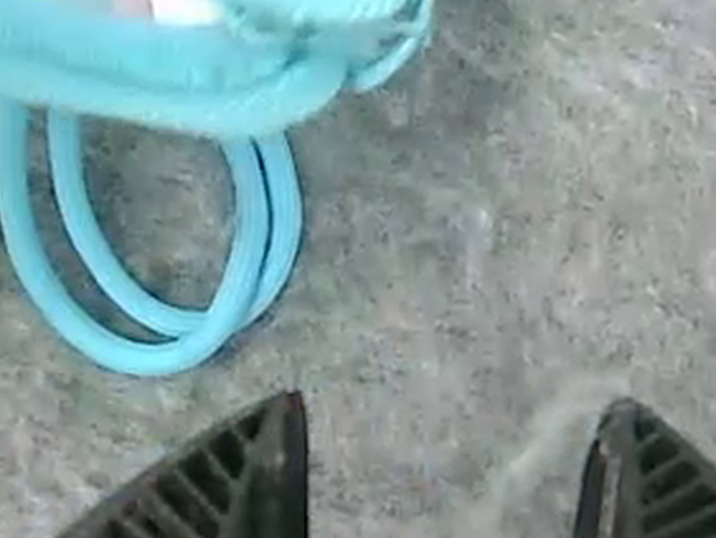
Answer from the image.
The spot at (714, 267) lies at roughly 224 millimetres from the camera.
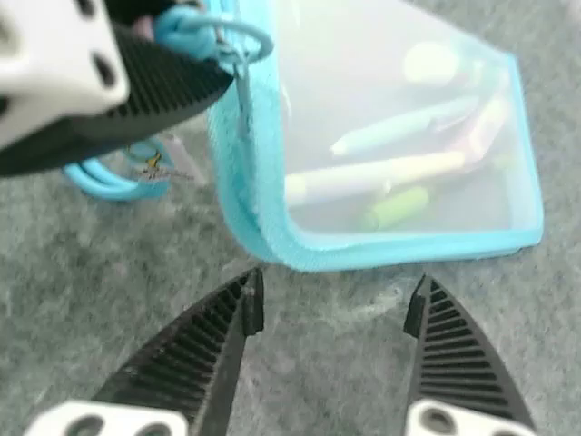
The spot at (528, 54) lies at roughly 311 millimetres from the camera.
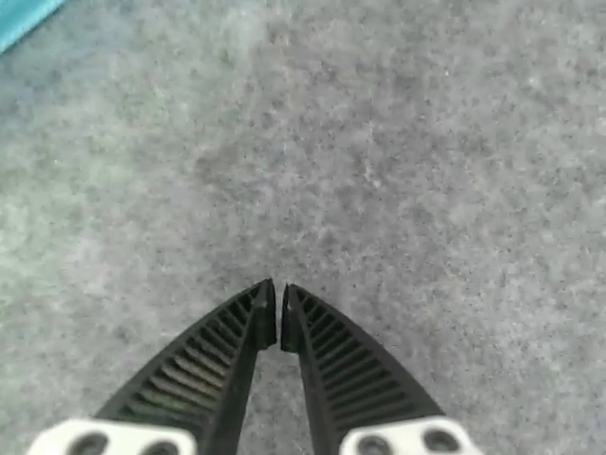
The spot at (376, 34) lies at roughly 145 millimetres from the camera.
